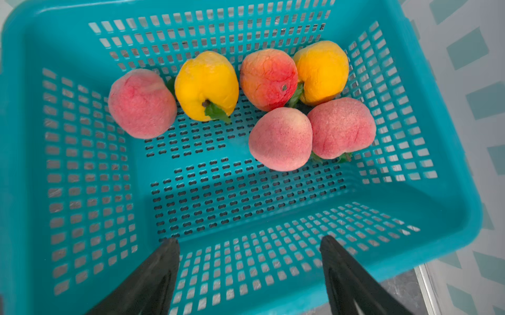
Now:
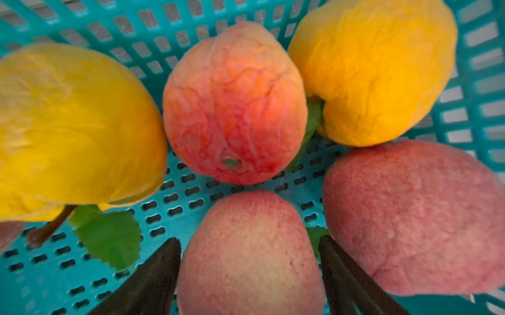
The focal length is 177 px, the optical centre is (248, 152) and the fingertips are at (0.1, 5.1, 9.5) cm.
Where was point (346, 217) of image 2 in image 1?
[313, 124]
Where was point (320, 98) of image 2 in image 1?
[302, 80]
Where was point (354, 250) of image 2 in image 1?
[316, 137]
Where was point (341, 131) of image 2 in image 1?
[310, 91]
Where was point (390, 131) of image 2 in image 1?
[327, 89]
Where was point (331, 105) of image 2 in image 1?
[306, 82]
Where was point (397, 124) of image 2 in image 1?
[329, 85]
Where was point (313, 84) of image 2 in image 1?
[299, 73]
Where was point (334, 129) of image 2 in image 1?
[307, 92]
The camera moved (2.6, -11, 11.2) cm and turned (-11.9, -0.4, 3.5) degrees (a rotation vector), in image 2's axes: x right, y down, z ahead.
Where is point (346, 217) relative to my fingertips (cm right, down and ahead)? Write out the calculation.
Match in image 1: (313, 124)
Lens distortion: small
Corrected for the turn = (313, 124) rotated by (11.9, 0.4, -3.5) degrees = (315, 80)
Disparity in y = 80 - 217 = -137 px
Pixels from centre = 80 - 152 = -72 px
Depth = (focal length × move down - pixels from centre × move ahead) / disparity = (177 × (-11) - (-72) × 11.2) / (-137) = (-1947 - (-806.4)) / (-137) = -1140.6 / (-137) = 8.3 cm
Right of the camera ≈ 4.6 cm
Down from the camera ≈ 2.8 cm
Offset = (right, down, depth) - fingertips = (4.6, 2.8, 8.3) - (0.1, 5.1, 9.5) = (4.5, -2.3, -1.2) cm
Is that point where the fingertips would close? no
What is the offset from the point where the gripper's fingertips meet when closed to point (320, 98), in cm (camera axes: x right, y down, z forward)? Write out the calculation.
Match in image 1: (302, 80)
Lens distortion: small, but non-square pixels can throw off triangulation
Estimated depth ≈ 9.2 cm
Right of the camera = (x - centre x) × depth / focal length = (320 - 248) × 9.2 / 177 = 3.7 cm
Down from the camera = (y - centre y) × depth / focal length = (98 - 152) × 9.2 / 177 = -2.8 cm
Offset = (right, down, depth) - fingertips = (3.7, -2.8, 9.2) - (0.1, 5.1, 9.5) = (3.6, -7.9, -0.3) cm
Is that point where the fingertips would close? no
